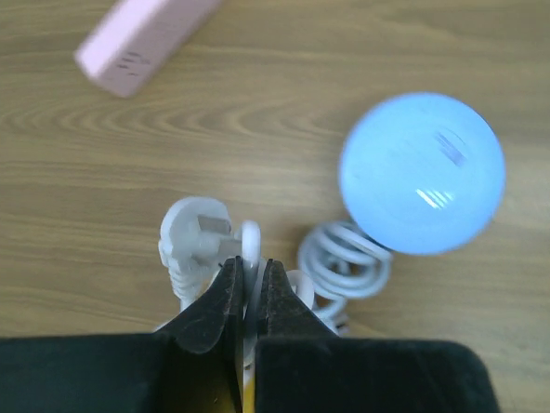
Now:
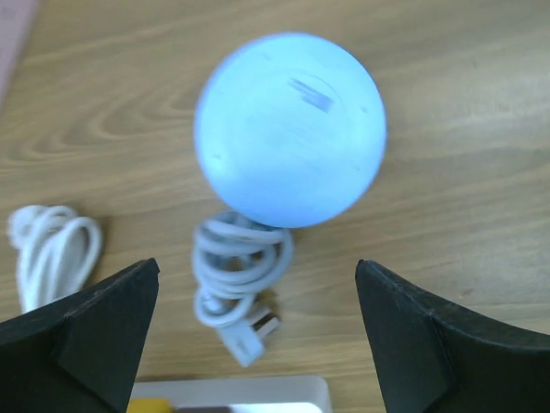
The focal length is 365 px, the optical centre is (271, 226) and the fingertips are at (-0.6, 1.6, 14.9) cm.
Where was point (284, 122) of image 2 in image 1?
[421, 164]
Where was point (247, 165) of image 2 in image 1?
[380, 189]
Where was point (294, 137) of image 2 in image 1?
[425, 178]
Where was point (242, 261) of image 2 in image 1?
[342, 268]
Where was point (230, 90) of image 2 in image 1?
[384, 126]
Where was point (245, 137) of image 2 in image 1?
[385, 167]
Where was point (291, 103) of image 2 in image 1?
[430, 151]
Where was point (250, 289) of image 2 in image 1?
[350, 294]
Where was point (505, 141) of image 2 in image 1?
out of view
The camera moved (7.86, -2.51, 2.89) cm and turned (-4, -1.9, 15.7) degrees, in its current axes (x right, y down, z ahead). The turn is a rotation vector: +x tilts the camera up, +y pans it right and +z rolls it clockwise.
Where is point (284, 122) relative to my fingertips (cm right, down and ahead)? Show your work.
Match in image 1: (421, 164)
Lens distortion: small
Corrected for the turn = (421, 164) rotated by (4, 1.9, -15.7) degrees = (411, 95)
Shift in x = 411 - 284 = 127 px
Pixels from centre = 411 - 271 = 140 px
Depth = (focal length · move right - pixels from centre · move ahead) / shift = (365 · 7.86 - 140 · 2.89) / 127 = (2868.9 - 404.6) / 127 = 2464.3 / 127 = 19.4 cm
Right of the camera = (x - centre x) · depth / focal length = (284 - 271) · 19.4 / 365 = 0.7 cm
Down from the camera = (y - centre y) · depth / focal length = (122 - 226) · 19.4 / 365 = -5.5 cm
From the fingertips = (right, down, depth) - fingertips = (0.7, -5.5, 19.4) - (-0.6, 1.6, 14.9) = (1.3, -7.1, 4.5) cm
If I closed now, would that point be between the fingertips? no
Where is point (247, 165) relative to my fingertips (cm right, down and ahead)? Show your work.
Match in image 1: (380, 189)
Lens distortion: small
Corrected for the turn = (380, 189) rotated by (4, 1.9, -15.7) degrees = (377, 132)
Shift in x = 377 - 247 = 130 px
Pixels from centre = 377 - 271 = 106 px
Depth = (focal length · move right - pixels from centre · move ahead) / shift = (365 · 7.86 - 106 · 2.89) / 130 = (2868.9 - 306.34) / 130 = 2562.56 / 130 = 19.7 cm
Right of the camera = (x - centre x) · depth / focal length = (247 - 271) · 19.7 / 365 = -1.3 cm
Down from the camera = (y - centre y) · depth / focal length = (165 - 226) · 19.7 / 365 = -3.3 cm
From the fingertips = (right, down, depth) - fingertips = (-1.3, -3.3, 19.7) - (-0.6, 1.6, 14.9) = (-0.7, -4.9, 4.8) cm
If I closed now, would that point be between the fingertips? no
